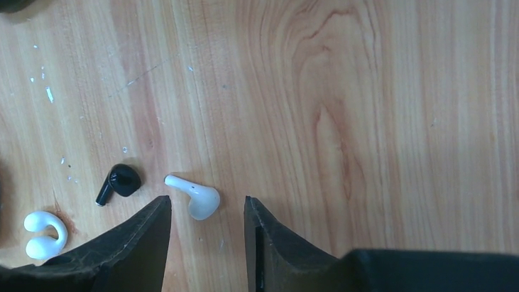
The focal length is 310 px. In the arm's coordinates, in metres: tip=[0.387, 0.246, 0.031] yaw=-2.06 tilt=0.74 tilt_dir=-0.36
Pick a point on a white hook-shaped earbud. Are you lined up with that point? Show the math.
White hook-shaped earbud: pixel (204, 202)
Going straight down, the gripper lands at: (204, 203)
Gap right in the image ≈ 0.000 m
Gap up in the image ≈ 0.001 m
Image right, in the arm's axes = (cos(yaw), sin(yaw)) = (cos(-2.06), sin(-2.06)) = (-0.470, -0.883)
Image up, in the arm's axes = (-sin(yaw), cos(yaw)) = (0.883, -0.470)
Move = gap right × image right + gap up × image up = 0.000 × (-0.470, -0.883) + 0.001 × (0.883, -0.470) = (0.001, 0.000) m
Target = tip + move = (0.387, 0.246) + (0.001, 0.000) = (0.388, 0.246) m
Length of the move = √(0.001² + 0.000²) = 0.001 m
Lined up (within 0.02 m)? 0.001 < 0.02, so yes
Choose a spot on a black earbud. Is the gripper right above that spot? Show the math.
Black earbud: pixel (123, 180)
Going straight down, the gripper lands at: (204, 203)
Gap right in the image ≈ -0.044 m
Gap up in the image ≈ 0.011 m
Image right, in the arm's axes = (cos(yaw), sin(yaw)) = (cos(-2.06), sin(-2.06)) = (-0.470, -0.883)
Image up, in the arm's axes = (-sin(yaw), cos(yaw)) = (0.883, -0.470)
Move = gap right × image right + gap up × image up = -0.044 × (-0.470, -0.883) + 0.011 × (0.883, -0.470) = (0.030, 0.034) m
Target = tip + move = (0.387, 0.246) + (0.030, 0.034) = (0.417, 0.280) m
Length of the move = √(0.030² + 0.034²) = 0.045 m
Lined up (within 0.02 m)? 0.045 ≥ 0.02, so no
